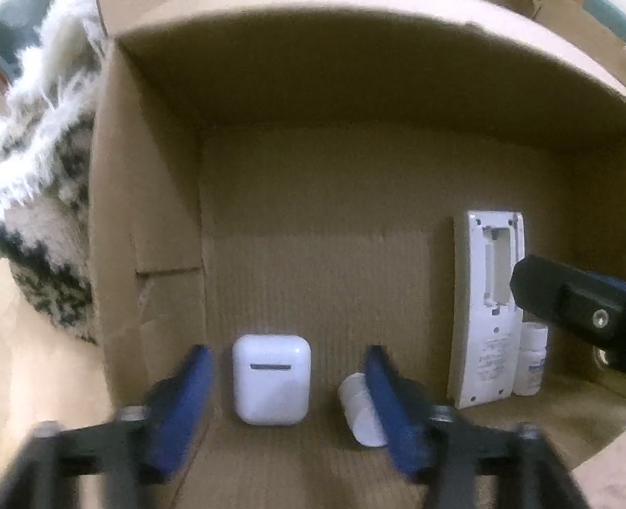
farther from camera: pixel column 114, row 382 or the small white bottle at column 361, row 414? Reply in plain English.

Of the two, pixel column 114, row 382 and the small white bottle at column 361, row 414, the farther is the small white bottle at column 361, row 414.

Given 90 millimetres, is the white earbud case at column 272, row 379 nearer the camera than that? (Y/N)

N.

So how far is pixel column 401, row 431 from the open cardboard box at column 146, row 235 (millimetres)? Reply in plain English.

The open cardboard box at column 146, row 235 lies at a distance from pixel column 401, row 431 of about 106 millimetres.

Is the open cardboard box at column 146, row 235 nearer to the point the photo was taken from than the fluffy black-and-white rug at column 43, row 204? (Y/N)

Y.

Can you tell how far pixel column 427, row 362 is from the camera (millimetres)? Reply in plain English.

The range from the camera to pixel column 427, row 362 is 182 millimetres.

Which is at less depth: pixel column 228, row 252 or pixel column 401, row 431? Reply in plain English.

Depth-wise, of pixel column 228, row 252 and pixel column 401, row 431, the nearer is pixel column 401, row 431.

